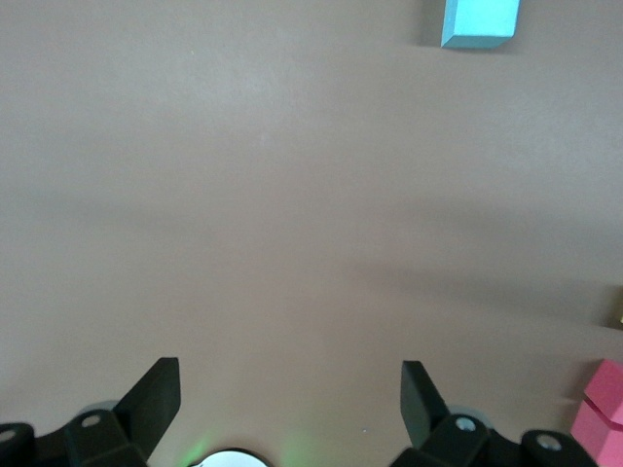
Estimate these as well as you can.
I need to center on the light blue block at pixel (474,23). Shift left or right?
right
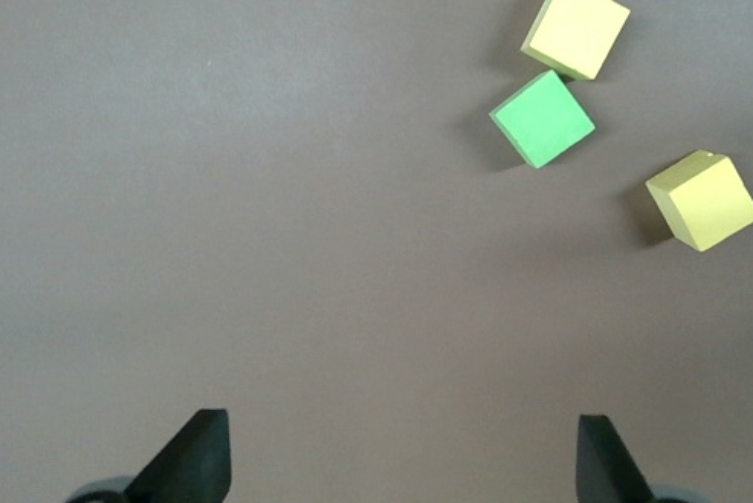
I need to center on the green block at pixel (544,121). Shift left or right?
right
